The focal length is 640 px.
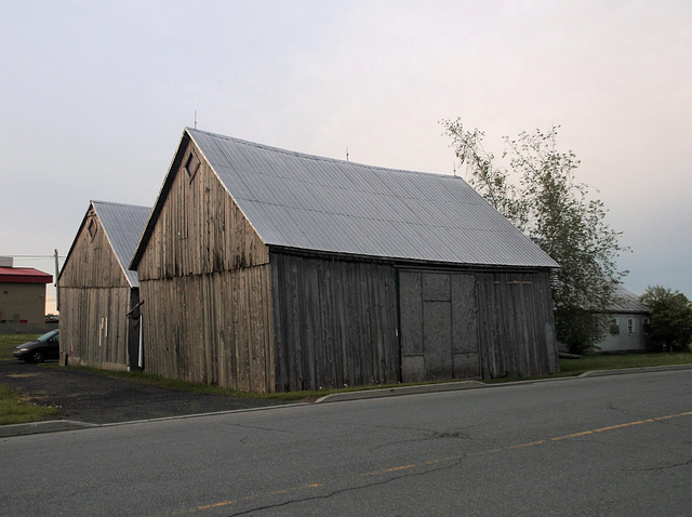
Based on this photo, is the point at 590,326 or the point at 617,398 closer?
the point at 617,398

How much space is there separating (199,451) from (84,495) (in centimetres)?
223

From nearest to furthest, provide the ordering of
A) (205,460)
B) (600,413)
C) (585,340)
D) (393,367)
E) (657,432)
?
1. (205,460)
2. (657,432)
3. (600,413)
4. (393,367)
5. (585,340)

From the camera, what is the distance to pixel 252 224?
17984mm

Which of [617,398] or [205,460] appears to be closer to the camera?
[205,460]

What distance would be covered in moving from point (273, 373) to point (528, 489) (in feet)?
37.9

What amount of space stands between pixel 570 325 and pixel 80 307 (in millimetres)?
24891

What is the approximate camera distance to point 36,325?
5716 cm

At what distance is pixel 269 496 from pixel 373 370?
45.5 ft

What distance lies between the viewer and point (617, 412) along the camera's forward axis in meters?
11.3

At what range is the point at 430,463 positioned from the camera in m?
7.25

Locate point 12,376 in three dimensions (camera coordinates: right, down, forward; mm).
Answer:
(-12127, 4304, 23406)

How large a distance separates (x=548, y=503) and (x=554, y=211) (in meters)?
29.8

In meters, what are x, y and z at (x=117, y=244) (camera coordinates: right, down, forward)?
(-10.56, -0.62, 29.73)

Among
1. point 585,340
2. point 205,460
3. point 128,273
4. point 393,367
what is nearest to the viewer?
point 205,460

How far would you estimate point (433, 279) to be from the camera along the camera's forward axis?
21703 mm

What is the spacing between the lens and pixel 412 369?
2073 cm

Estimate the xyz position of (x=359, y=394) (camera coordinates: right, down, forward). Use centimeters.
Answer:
(33, 329, 1560)

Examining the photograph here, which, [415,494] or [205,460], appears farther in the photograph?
[205,460]

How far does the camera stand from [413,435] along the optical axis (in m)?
9.10

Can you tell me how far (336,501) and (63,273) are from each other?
33.5m

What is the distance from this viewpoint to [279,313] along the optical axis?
57.4 ft

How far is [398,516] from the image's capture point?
5383mm
